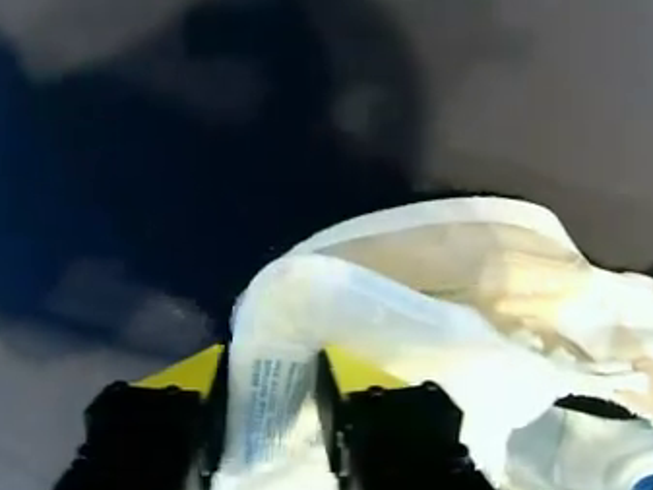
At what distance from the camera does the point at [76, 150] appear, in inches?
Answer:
Roughly 5.0 in
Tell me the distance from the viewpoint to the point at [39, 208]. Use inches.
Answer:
Roughly 5.1 in
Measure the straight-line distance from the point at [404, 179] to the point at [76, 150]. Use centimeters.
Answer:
Roughly 12.4 cm
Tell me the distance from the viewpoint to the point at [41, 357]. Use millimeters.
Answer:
Roughly 153 mm
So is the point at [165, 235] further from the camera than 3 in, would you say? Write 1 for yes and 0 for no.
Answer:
1
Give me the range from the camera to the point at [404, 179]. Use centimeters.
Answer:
Roughly 15.3 cm
